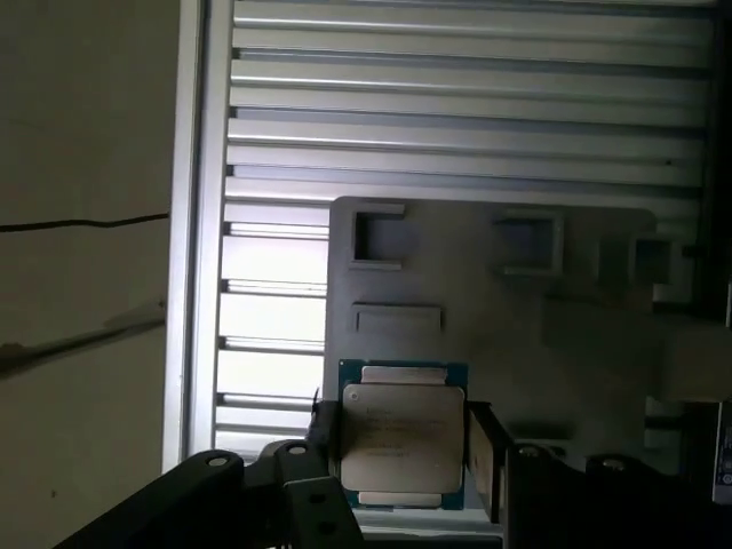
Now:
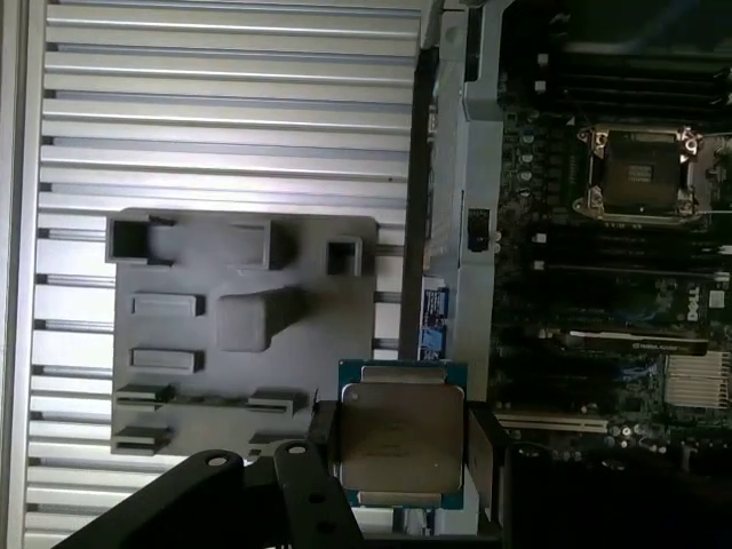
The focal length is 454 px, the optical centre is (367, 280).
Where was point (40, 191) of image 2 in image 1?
[227, 176]
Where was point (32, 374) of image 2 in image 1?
[215, 403]
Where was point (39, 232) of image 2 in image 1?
[225, 227]
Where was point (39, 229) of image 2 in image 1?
[225, 223]
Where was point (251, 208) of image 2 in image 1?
[497, 198]
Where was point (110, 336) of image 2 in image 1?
[314, 357]
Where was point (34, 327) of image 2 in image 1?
[218, 345]
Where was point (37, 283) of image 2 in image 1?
[221, 290]
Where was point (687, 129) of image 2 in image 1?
out of view
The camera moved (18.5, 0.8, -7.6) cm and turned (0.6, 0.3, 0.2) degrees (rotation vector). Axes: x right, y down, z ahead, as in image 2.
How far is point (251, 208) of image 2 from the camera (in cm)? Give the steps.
Match in image 1: (497, 198)
Lens distortion: small
With the camera's turn undone = (497, 198) rotated by (-0.6, -0.3, -0.2) degrees = (494, 203)
Shift in x = 494 - 251 = 243 px
Pixels from centre = 494 - 367 = 127 px
Depth = (focal length * move right - pixels from centre * move ahead) / shift = (454 * 18.5 - 127 * (-7.6)) / 243 = (8399 - (-965.2)) / 243 = 9364.2 / 243 = 38.5 cm
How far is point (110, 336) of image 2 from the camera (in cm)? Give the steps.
Match in image 1: (314, 357)
Lens distortion: small
With the camera's turn undone = (314, 357) rotated by (-0.6, -0.3, -0.2) degrees = (312, 362)
Shift in x = 312 - 110 = 202 px
Pixels from centre = 312 - 367 = -55 px
Depth = (focal length * move right - pixels from centre * move ahead) / shift = (454 * 18.5 - (-55) * (-7.6)) / 202 = (8399 - 418) / 202 = 7981 / 202 = 39.5 cm
